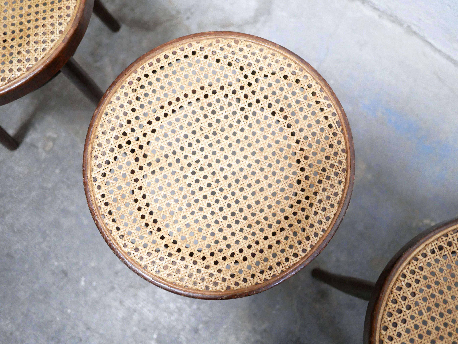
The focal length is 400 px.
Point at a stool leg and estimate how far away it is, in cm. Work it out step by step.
Pixel: (346, 283)
Endpoints: (312, 272), (371, 292)
Size in pixels = sqrt((371 - 312)^2 + (292 - 272)^2) = 62 px
True size ≈ 11.4 cm
Depth = focal length * true size / size in pixels = 400 * 11.4 / 62 = 73.5 cm
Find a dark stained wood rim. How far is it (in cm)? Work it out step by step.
Pixel: (253, 287)
Endpoints: (83, 177), (354, 174)
Size in pixels = sqrt((354 - 83)^2 + (177 - 174)^2) = 271 px
True size ≈ 39.0 cm
Depth = focal length * true size / size in pixels = 400 * 39.0 / 271 = 57.6 cm
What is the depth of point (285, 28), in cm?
97.9
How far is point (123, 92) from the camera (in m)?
0.610
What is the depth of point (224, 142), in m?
0.608
